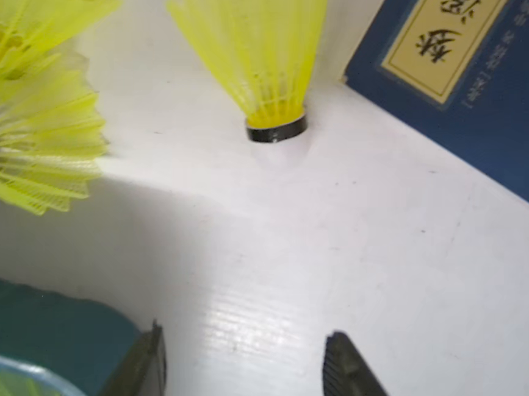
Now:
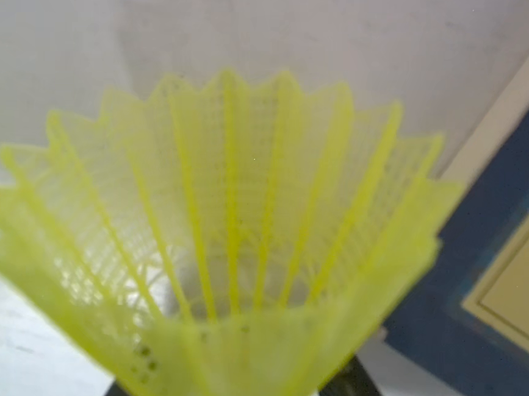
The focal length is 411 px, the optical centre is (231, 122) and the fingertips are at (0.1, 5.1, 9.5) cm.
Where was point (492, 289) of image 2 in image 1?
[395, 56]
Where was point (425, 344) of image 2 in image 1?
[367, 86]
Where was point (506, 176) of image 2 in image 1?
[396, 1]
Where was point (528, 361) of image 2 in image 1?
[415, 91]
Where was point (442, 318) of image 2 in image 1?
[373, 72]
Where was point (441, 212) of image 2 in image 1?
[368, 22]
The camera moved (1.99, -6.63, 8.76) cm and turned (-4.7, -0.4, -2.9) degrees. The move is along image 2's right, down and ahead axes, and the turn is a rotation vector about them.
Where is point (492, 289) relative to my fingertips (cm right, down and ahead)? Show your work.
Match in image 1: (395, 56)
Lens distortion: small, but non-square pixels can throw off triangulation
Depth by eye ≈ 8.1 cm
Right of the camera ≈ 5.1 cm
Down from the camera ≈ 3.1 cm
From the fingertips = (right, down, depth) − fingertips = (5.1, 3.1, 8.1) − (0.1, 5.1, 9.5) = (5.0, -2.0, -1.4) cm
Between the fingers? no
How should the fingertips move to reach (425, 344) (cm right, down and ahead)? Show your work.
Match in image 1: (367, 86)
Lens distortion: small
With the camera's turn undone = (367, 86) rotated by (4.7, 0.4, 2.9) degrees = (374, 59)
Disparity in y = 59 − 344 = -285 px
Pixels from centre = 59 − 122 = -63 px
Depth = (focal length × move down − pixels from centre × move ahead) / disparity = (411 × (-6.63) − (-63) × 8.76) / (-285) = (-2724.93 − (-551.88)) / (-285) = -2173.05 / (-285) = 7.6 cm
Right of the camera ≈ 3.6 cm
Down from the camera ≈ 3.8 cm
From the fingertips = (right, down, depth) − fingertips = (3.6, 3.8, 7.6) − (0.1, 5.1, 9.5) = (3.5, -1.3, -1.9) cm
Between the fingers? no
